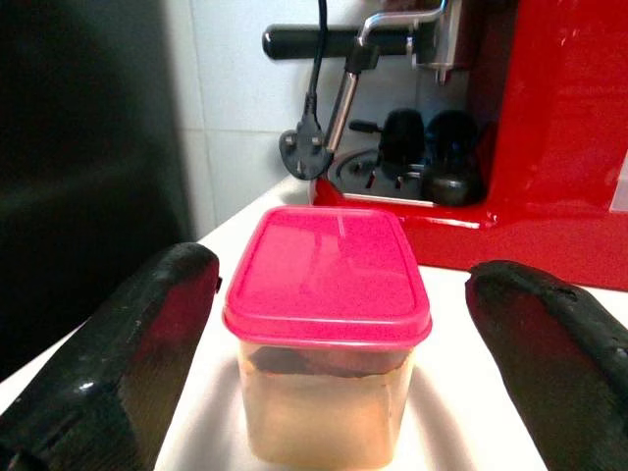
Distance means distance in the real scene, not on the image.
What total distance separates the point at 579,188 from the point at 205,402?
0.23 m

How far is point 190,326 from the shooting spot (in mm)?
86

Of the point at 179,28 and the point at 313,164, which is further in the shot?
the point at 179,28

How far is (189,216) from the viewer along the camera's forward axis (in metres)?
0.55

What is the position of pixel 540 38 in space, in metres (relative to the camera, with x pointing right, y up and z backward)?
(0.120, 0.101, -0.209)

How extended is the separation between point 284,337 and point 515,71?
0.20 meters

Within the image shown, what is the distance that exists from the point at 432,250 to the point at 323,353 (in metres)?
0.17

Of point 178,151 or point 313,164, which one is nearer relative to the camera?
point 313,164

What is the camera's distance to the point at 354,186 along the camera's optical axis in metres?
0.31

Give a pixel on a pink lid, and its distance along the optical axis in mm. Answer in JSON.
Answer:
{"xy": [326, 324], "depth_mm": 110}

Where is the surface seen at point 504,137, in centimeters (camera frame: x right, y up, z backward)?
(11.4, 5.4, -23.4)

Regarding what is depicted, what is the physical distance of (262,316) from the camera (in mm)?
113

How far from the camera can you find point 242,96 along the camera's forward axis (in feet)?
1.67

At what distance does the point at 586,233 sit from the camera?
0.781ft

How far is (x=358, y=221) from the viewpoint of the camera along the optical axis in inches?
6.91

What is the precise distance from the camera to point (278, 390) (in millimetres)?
122

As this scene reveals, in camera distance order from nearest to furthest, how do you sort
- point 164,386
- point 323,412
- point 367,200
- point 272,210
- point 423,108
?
point 164,386
point 323,412
point 272,210
point 367,200
point 423,108

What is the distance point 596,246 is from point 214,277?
0.24 m
